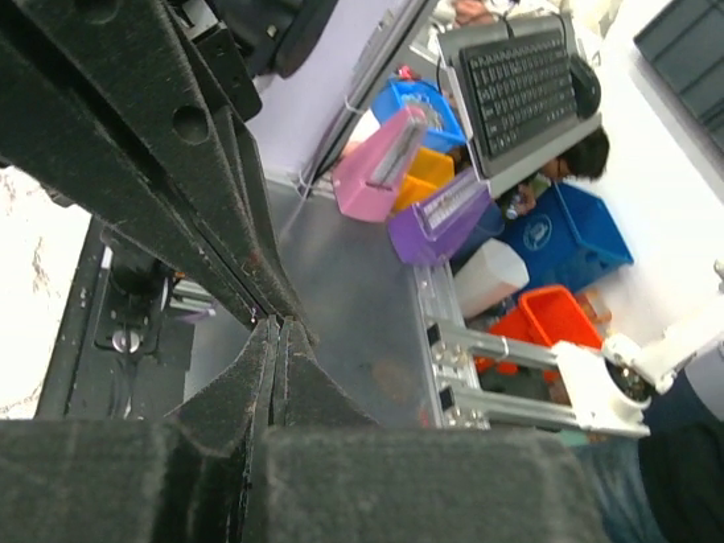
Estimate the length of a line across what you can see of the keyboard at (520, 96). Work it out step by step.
True span: about 12.7 cm
Opposite edges: (510, 39), (529, 139)
Apparent span = sqrt((529 - 510)^2 + (139 - 39)^2) = 102 px
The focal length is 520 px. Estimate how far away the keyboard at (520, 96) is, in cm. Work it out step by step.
Distance = focal length * true span / apparent span = 520 * 12.7 / 102 = 64.7 cm
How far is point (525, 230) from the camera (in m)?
2.333
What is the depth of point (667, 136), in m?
2.135
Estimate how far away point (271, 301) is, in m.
0.148
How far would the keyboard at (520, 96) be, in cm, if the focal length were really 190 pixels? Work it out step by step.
Distance = focal length * true span / apparent span = 190 * 12.7 / 102 = 23.7 cm
